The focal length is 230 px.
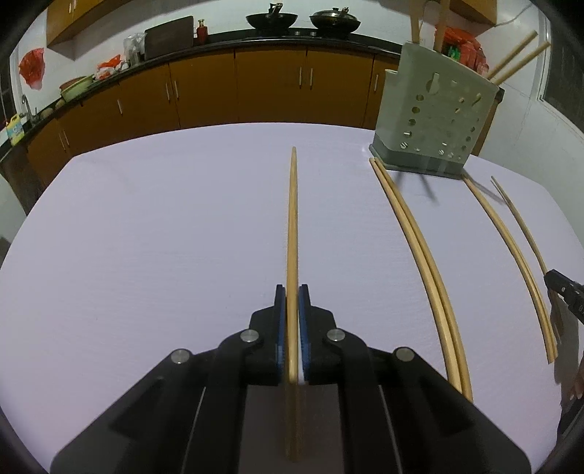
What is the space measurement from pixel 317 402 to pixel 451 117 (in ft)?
0.920

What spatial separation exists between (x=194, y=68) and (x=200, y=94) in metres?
0.173

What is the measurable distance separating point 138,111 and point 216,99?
1.780 ft

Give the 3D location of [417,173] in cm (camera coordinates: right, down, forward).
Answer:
(15.1, -7.7, 23.0)

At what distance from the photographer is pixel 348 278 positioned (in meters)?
0.142

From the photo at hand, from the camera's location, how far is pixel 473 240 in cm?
16.7

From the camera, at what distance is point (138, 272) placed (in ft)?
0.450

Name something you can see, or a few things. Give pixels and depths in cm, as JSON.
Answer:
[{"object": "grey perforated utensil holder", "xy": [434, 120], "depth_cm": 17.8}, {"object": "lilac table", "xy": [145, 237], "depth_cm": 15.8}, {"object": "wooden chopstick", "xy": [292, 218], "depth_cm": 17.3}]

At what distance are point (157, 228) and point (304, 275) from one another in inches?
5.03

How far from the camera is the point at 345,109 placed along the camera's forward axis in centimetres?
116.2

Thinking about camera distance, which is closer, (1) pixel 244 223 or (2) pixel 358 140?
(1) pixel 244 223

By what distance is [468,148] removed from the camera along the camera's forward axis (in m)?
0.200

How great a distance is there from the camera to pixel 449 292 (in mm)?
134

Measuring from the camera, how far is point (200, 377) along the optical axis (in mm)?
64

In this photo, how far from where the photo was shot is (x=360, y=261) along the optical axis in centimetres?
15.1

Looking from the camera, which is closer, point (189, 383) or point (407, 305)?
point (189, 383)

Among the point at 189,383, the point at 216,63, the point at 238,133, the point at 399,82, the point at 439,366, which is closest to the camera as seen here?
the point at 189,383

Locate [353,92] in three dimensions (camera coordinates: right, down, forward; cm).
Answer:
(36.5, -84.8, 107.1)
